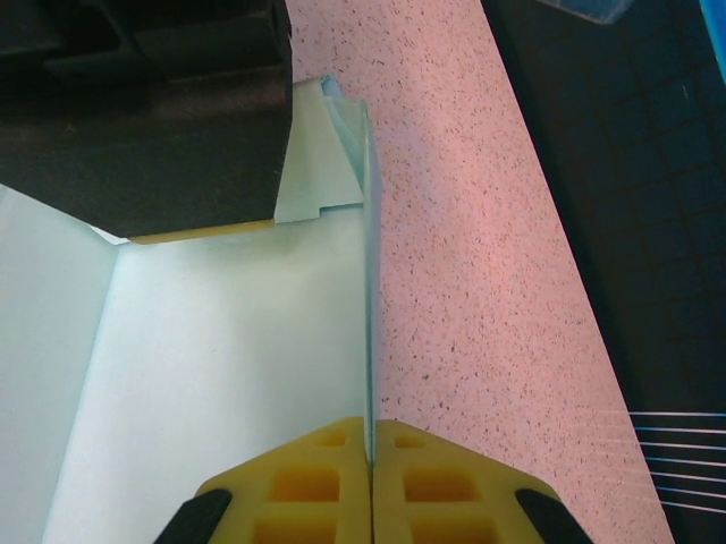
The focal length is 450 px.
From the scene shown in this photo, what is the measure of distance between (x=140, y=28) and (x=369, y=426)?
7.2 centimetres

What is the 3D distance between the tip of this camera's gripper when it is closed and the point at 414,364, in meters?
0.166

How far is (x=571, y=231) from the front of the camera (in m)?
0.443

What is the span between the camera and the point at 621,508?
0.397 metres

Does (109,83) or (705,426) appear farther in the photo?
(705,426)

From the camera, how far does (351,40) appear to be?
27.4 centimetres

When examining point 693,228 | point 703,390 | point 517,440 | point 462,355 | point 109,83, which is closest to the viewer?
point 109,83

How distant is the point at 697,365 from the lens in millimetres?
412

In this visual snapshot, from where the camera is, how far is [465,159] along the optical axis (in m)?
0.334

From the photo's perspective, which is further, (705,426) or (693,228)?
(705,426)

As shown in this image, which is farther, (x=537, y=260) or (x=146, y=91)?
(x=537, y=260)

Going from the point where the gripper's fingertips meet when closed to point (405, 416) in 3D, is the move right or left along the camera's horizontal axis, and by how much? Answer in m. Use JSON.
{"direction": "right", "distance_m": 0.021}

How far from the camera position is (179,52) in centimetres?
6.6

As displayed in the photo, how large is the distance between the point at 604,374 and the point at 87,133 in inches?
18.29

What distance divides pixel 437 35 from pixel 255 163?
31.8cm

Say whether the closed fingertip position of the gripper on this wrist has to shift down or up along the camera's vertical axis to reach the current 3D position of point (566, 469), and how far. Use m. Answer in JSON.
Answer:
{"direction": "down", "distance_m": 0.117}

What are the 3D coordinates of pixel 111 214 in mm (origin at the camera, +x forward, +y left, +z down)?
(94, 54, -13)

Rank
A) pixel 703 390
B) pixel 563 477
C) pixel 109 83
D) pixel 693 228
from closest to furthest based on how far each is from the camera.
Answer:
pixel 109 83, pixel 563 477, pixel 693 228, pixel 703 390

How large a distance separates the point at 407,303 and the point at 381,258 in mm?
31

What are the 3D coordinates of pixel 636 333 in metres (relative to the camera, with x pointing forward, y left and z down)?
(0.438, -0.271, 0.057)

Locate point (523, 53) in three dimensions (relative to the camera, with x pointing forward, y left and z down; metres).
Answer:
(0.415, -0.150, -0.210)

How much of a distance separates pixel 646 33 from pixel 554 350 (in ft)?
0.873

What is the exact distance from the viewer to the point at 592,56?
0.380m

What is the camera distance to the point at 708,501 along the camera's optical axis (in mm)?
449

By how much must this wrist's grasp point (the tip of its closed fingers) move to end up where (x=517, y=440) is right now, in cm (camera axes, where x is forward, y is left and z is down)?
(21.8, -10.6, 8.1)

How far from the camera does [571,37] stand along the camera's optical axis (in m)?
0.386

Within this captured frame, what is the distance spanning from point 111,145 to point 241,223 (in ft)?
0.115
